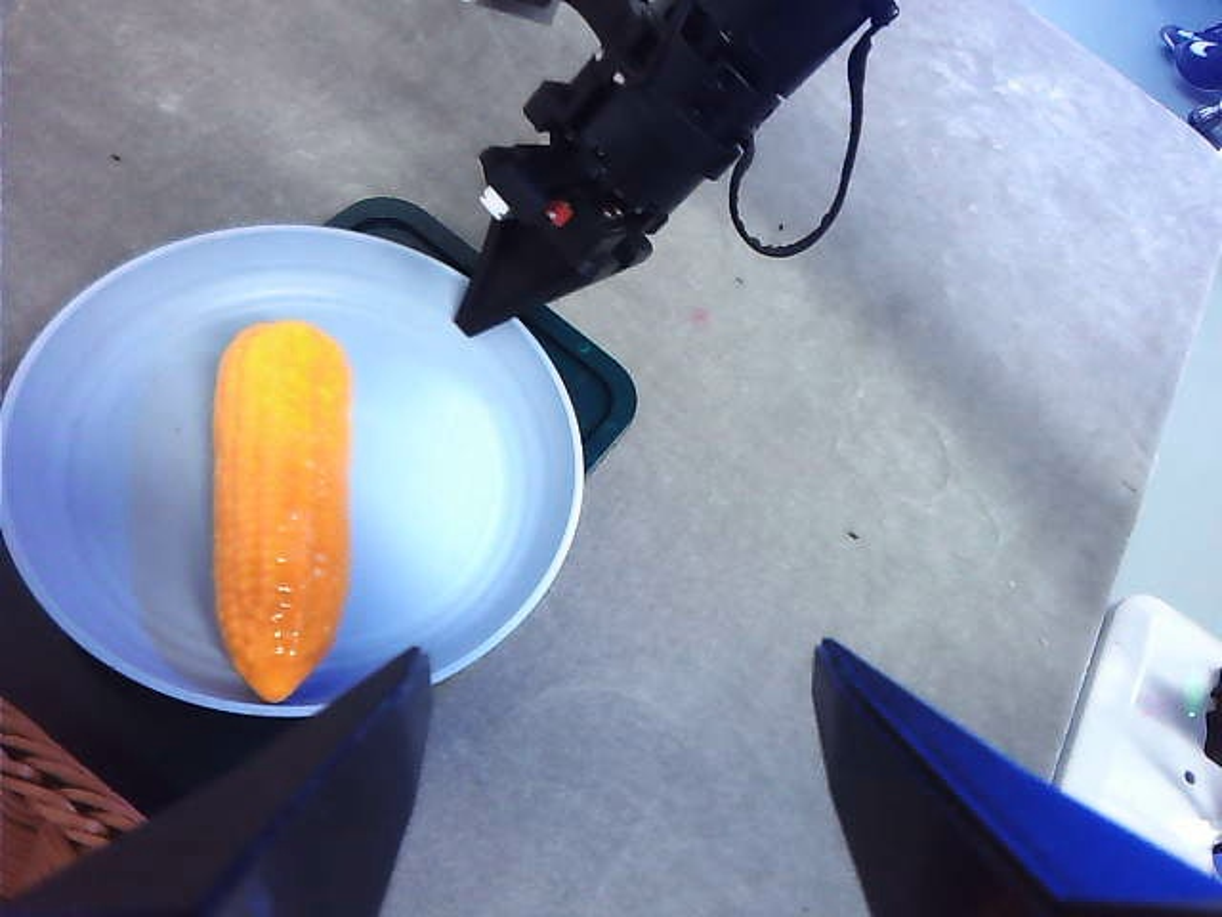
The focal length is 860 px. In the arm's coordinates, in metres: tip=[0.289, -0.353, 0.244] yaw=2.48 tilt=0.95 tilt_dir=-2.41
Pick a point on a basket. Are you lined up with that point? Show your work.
Basket: pixel (62, 812)
Going straight down, the gripper lands at: (476, 880)
Gap right in the picture: about -0.116 m
Gap up in the picture: about 0.004 m
Picture right, in the arm's axes = (cos(yaw), sin(yaw)) = (cos(2.48), sin(2.48)) = (-0.789, 0.614)
Picture up, in the arm's axes = (-sin(yaw), cos(yaw)) = (-0.614, -0.789)
Move = gap right * picture right + gap up * picture up = -0.116 * (-0.789, 0.614) + 0.004 * (-0.614, -0.789) = (0.089, -0.074) m
Goal = tip + move = (0.289, -0.353) + (0.089, -0.074) = (0.378, -0.427) m
Length of the move = sqrt(0.089^2 + (-0.074)^2) = 0.116 m
Lined up (within 0.02 m)? 0.116 >= 0.02, so no
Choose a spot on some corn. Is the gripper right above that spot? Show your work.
Corn: pixel (281, 434)
Going straight down, the gripper lands at: (476, 880)
Gap right in the picture: about -0.087 m
Gap up in the picture: about 0.133 m
Picture right, in the arm's axes = (cos(yaw), sin(yaw)) = (cos(2.48), sin(2.48)) = (-0.789, 0.614)
Picture up, in the arm's axes = (-sin(yaw), cos(yaw)) = (-0.614, -0.789)
Move = gap right * picture right + gap up * picture up = -0.087 * (-0.789, 0.614) + 0.133 * (-0.614, -0.789) = (-0.013, -0.158) m
Goal = tip + move = (0.289, -0.353) + (-0.013, -0.158) = (0.276, -0.511) m
Length of the move = sqrt((-0.013)^2 + (-0.158)^2) = 0.159 m
Lined up (within 0.02 m)? 0.159 >= 0.02, so no
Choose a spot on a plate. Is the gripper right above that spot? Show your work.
Plate: pixel (464, 507)
Going straight down, the gripper lands at: (476, 880)
Gap right in the picture: about -0.019 m
Gap up in the picture: about 0.136 m
Picture right, in the arm's axes = (cos(yaw), sin(yaw)) = (cos(2.48), sin(2.48)) = (-0.789, 0.614)
Picture up, in the arm's axes = (-sin(yaw), cos(yaw)) = (-0.614, -0.789)
Move = gap right * picture right + gap up * picture up = -0.019 * (-0.789, 0.614) + 0.136 * (-0.614, -0.789) = (-0.069, -0.119) m
Goal = tip + move = (0.289, -0.353) + (-0.069, -0.119) = (0.220, -0.472) m
Length of the move = sqrt((-0.069)^2 + (-0.119)^2) = 0.138 m
Lined up (within 0.02 m)? 0.138 >= 0.02, so no
